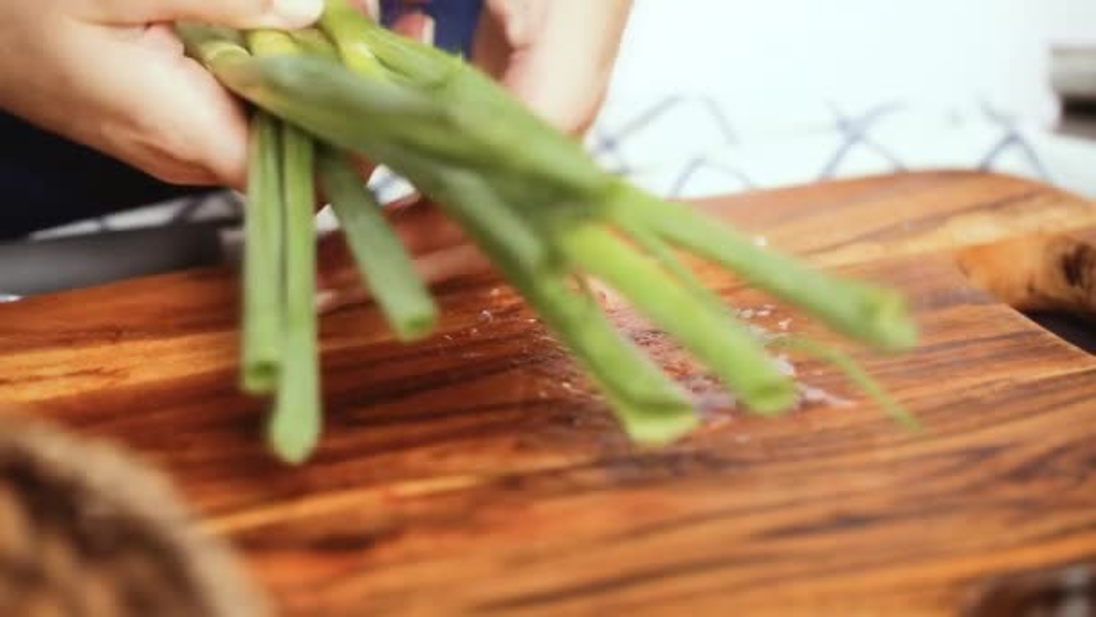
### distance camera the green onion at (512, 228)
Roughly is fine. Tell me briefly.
561 millimetres or so.

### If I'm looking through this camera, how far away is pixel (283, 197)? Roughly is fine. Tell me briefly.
Maybe 640 millimetres.

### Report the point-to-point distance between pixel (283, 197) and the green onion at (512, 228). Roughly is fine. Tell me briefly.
~114 millimetres

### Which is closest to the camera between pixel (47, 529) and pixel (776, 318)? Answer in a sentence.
Pixel (47, 529) is nearer the lens.

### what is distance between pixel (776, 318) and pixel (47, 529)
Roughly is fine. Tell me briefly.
roughly 340 millimetres

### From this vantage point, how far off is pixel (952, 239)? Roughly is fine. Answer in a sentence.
I'd say 825 millimetres.

